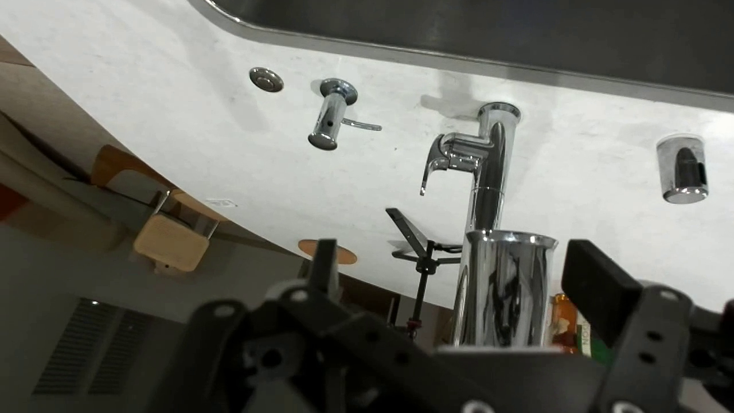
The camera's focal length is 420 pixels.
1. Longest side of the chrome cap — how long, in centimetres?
7.8 cm.
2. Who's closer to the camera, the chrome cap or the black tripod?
The chrome cap.
